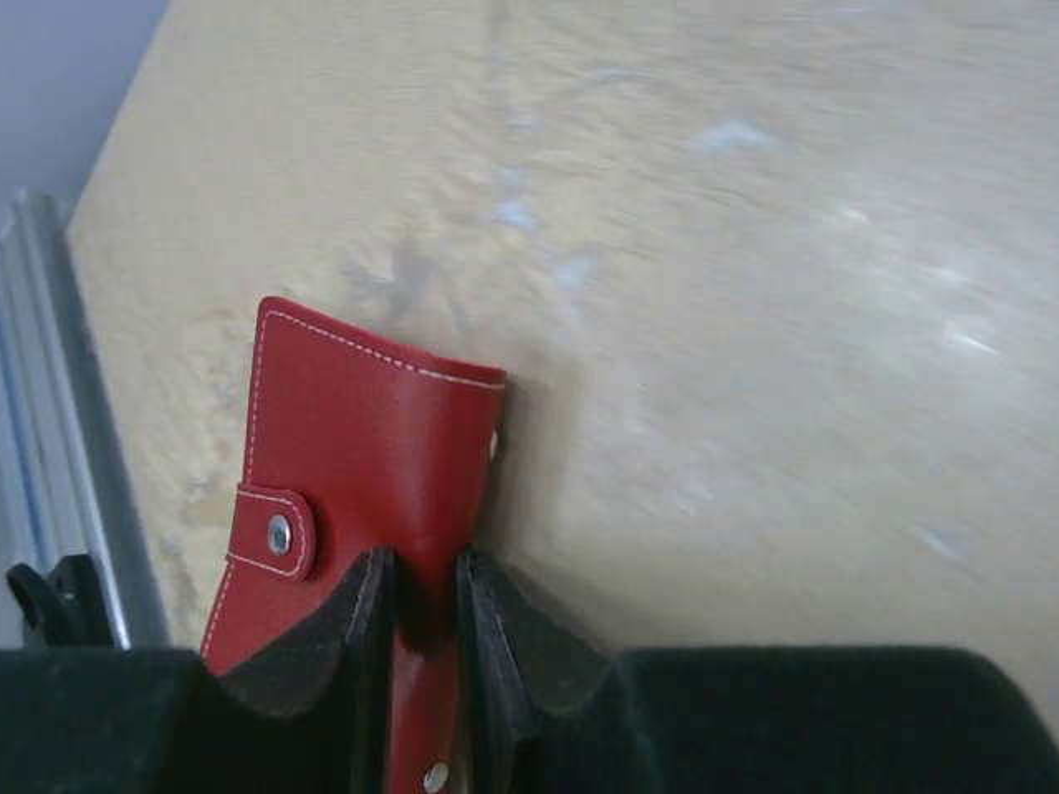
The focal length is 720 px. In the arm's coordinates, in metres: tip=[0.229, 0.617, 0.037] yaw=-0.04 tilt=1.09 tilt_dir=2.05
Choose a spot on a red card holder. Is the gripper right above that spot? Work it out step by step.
Red card holder: pixel (374, 412)
Going straight down, the gripper lands at: (429, 534)
Gap right in the picture: about -0.008 m
Gap up in the picture: about 0.025 m
Picture right, in the arm's axes = (cos(yaw), sin(yaw)) = (cos(-0.04), sin(-0.04)) = (0.999, -0.040)
Picture up, in the arm's axes = (-sin(yaw), cos(yaw)) = (0.040, 0.999)
Move = gap right * picture right + gap up * picture up = -0.008 * (0.999, -0.040) + 0.025 * (0.040, 0.999) = (-0.007, 0.025) m
New position = tip + move = (0.229, 0.617) + (-0.007, 0.025) = (0.222, 0.642) m
Distance to move = sqrt((-0.007)^2 + 0.025^2) = 0.026 m
Lined up (within 0.02 m)? 0.026 >= 0.02, so no
